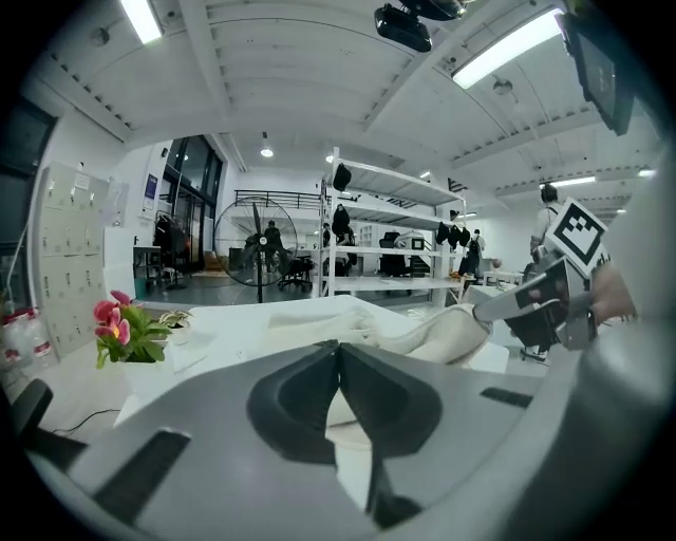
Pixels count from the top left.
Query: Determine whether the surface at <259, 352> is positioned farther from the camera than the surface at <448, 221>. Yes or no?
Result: no
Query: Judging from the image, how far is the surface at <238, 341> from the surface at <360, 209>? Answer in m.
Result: ~1.52m
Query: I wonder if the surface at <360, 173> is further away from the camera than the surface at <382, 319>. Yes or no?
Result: yes
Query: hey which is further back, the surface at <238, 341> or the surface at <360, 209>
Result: the surface at <360, 209>
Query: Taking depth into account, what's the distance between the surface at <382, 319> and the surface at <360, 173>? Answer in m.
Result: ~1.58m
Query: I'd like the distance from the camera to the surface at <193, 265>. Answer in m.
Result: ~3.93m
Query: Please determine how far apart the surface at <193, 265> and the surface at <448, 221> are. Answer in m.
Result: ~6.21m
